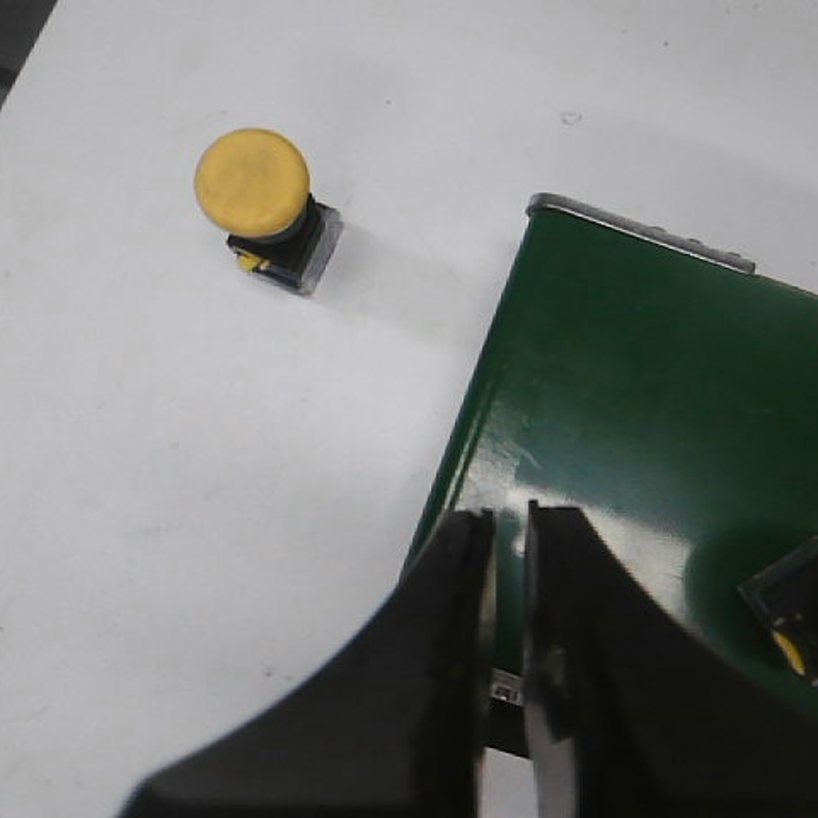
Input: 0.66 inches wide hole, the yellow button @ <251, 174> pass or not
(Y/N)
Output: N.
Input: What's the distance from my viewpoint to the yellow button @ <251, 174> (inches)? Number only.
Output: 11
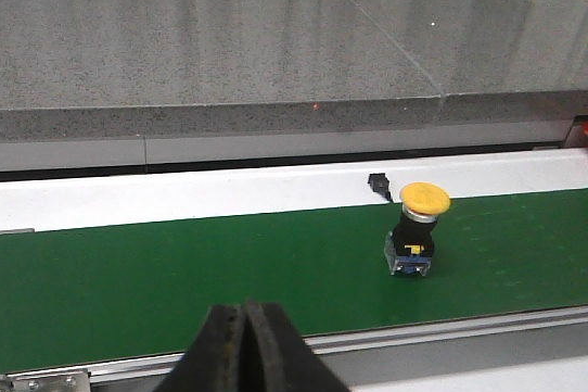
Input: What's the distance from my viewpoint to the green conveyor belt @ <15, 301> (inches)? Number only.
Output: 16
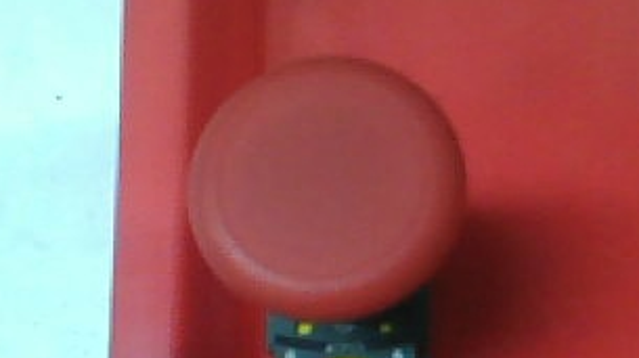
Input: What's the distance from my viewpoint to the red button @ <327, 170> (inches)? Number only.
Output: 6
